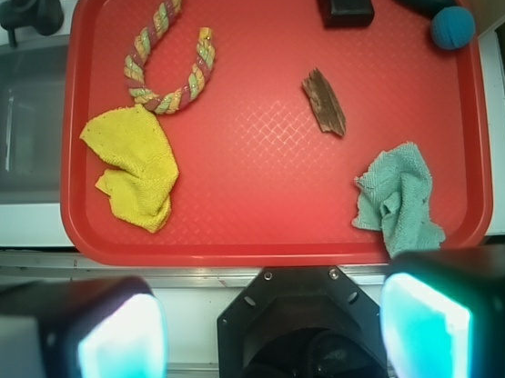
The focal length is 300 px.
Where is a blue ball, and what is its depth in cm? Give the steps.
Position in the image: (452, 28)
Opposite edges: (430, 28), (475, 28)
Apparent size = 475 − 430 = 45 px
Actual size ≈ 4.2 cm
Depth = focal length × actual size / apparent size = 300 × 4.2 / 45 = 28.0 cm
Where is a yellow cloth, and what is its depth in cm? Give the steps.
Position in the image: (137, 162)
Opposite edges: (114, 110), (155, 232)
Apparent size = √((155 − 114)² + (232 − 110)²) = 129 px
Actual size ≈ 12.1 cm
Depth = focal length × actual size / apparent size = 300 × 12.1 / 129 = 28.1 cm
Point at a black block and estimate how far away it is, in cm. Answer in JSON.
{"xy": [345, 2], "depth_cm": 27.8}
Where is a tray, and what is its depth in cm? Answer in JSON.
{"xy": [265, 176], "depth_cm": 28.4}
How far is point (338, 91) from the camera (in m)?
0.29
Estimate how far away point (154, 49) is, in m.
0.29
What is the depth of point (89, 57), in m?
0.28
